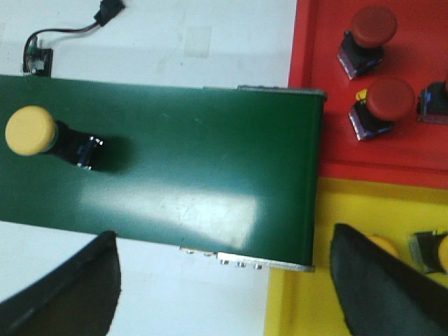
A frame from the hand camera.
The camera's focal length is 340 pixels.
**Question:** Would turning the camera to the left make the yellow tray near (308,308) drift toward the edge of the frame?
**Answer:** yes

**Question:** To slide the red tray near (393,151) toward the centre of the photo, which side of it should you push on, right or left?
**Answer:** right

